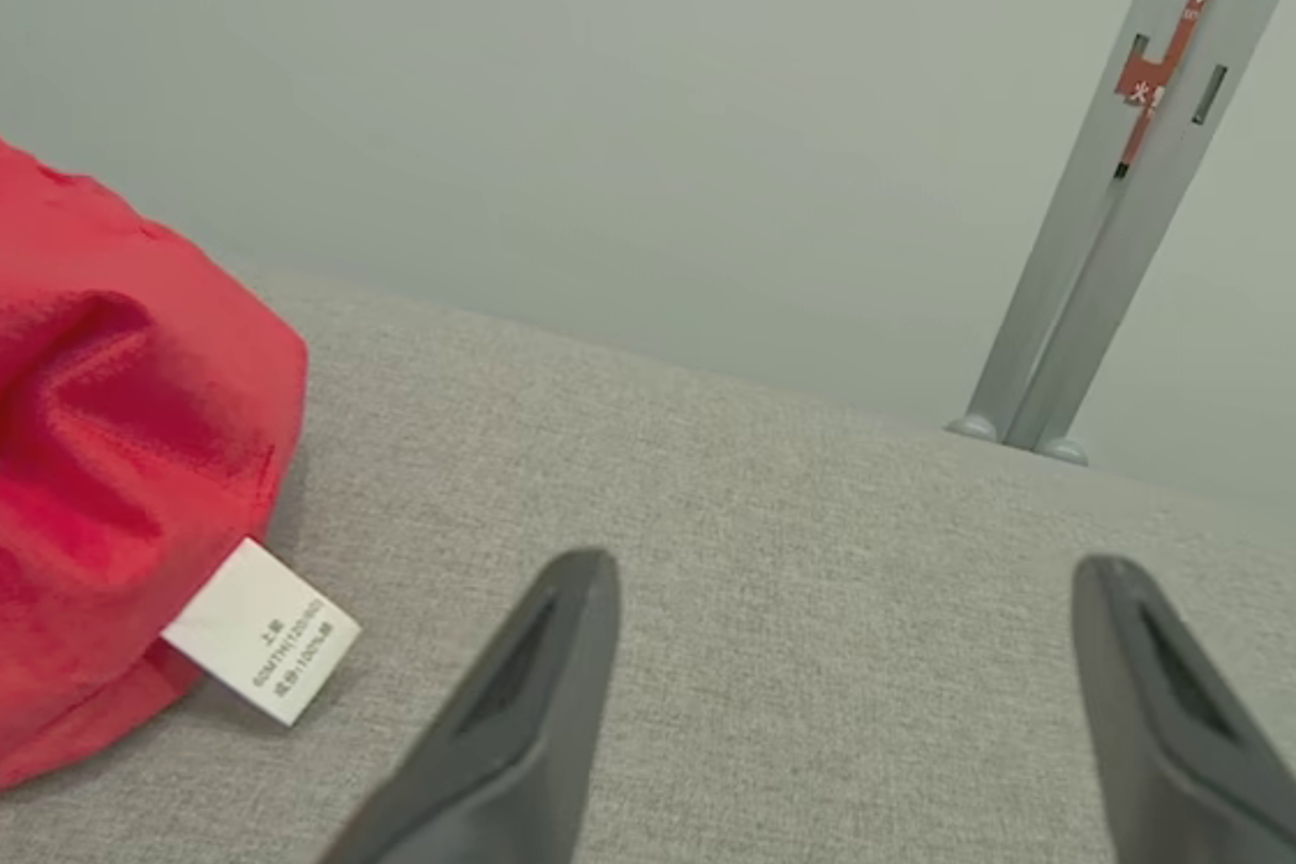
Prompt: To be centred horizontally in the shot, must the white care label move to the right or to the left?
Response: right

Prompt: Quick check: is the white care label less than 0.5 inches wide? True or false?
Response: False.

